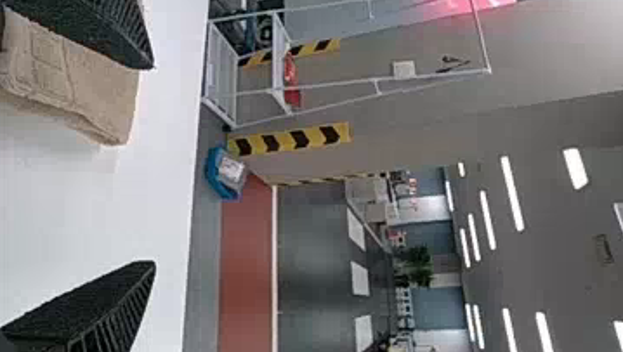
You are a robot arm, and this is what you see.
How do the towel seen at (70, 78) and point (478, 144) compare, which is closer to the camera?

The towel seen at (70, 78)

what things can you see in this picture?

there's a folded tan cloth on a white surface, two black gripper fingers, a blue bin, a white metal frame, black and yellow striped markings, a plant and ceiling lights.

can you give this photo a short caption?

sideways gripper view of a large indoor workspace

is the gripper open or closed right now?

it's open, with a wide gap between its two black fingers.

